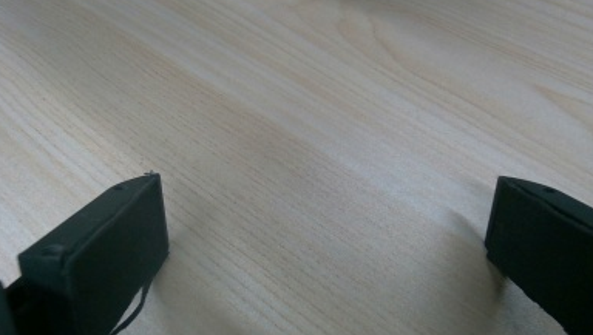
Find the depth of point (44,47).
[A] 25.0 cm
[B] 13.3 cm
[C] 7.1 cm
B
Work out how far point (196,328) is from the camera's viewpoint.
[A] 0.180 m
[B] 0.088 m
B
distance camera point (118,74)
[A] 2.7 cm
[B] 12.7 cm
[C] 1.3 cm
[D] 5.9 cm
B
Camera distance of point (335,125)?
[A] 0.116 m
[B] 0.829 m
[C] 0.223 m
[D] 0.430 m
A
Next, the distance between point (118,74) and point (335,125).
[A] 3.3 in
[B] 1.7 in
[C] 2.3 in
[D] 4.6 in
A
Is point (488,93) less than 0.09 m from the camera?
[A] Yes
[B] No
B
